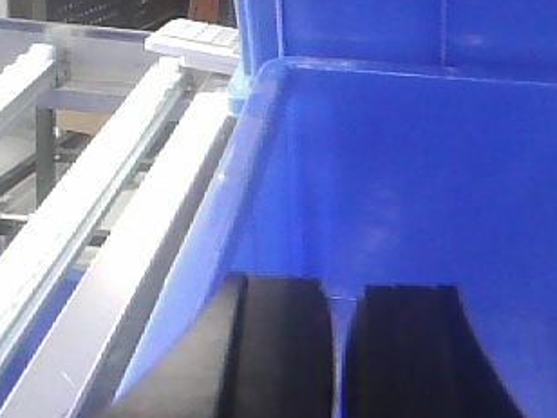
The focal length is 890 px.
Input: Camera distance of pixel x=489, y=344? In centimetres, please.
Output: 56 centimetres.
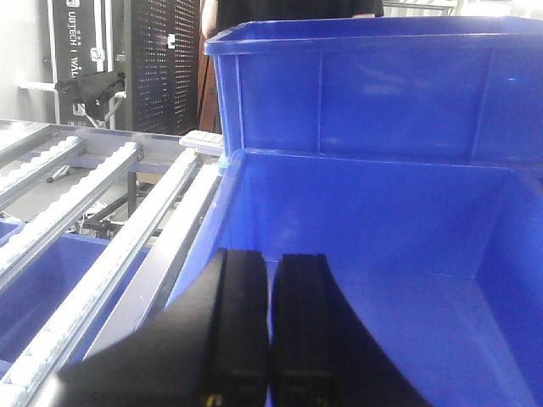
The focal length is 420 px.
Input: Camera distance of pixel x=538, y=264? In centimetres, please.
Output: 42 centimetres.
